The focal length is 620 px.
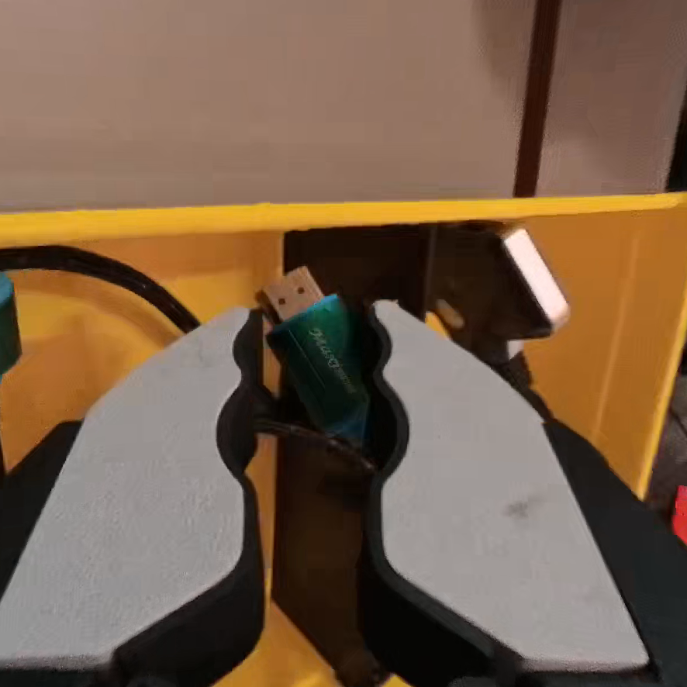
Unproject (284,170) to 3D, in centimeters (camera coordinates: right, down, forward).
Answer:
(-2.4, -6.7, 24.3)

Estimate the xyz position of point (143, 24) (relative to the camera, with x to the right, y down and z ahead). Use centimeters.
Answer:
(-6.4, -10.0, 19.4)

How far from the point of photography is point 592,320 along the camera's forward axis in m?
0.291

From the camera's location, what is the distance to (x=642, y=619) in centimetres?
6.8

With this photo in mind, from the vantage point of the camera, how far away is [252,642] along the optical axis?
0.076m

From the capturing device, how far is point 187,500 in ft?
0.261

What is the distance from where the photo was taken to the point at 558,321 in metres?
0.204

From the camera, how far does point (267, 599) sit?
293mm

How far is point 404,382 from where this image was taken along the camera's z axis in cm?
10.3

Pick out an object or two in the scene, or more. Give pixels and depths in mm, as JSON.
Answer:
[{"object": "teal HDMI plug", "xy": [325, 367], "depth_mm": 130}, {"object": "silver-ended connector", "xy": [530, 277], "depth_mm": 201}, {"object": "yellow bin", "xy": [615, 334], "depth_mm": 285}]

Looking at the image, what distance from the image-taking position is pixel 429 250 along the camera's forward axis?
0.617ft
